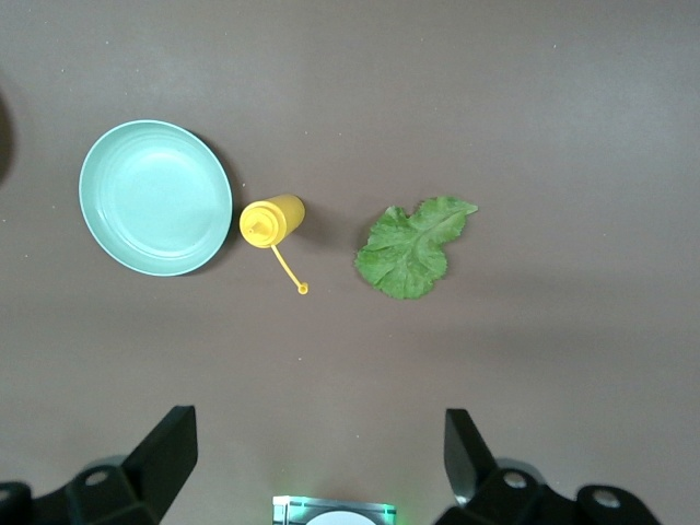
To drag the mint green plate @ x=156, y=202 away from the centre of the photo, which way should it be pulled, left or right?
left
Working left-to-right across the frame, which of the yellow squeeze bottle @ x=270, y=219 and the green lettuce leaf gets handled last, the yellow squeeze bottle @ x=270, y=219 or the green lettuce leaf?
the green lettuce leaf
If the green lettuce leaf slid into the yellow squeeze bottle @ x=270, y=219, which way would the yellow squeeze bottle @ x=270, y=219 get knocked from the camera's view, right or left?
left
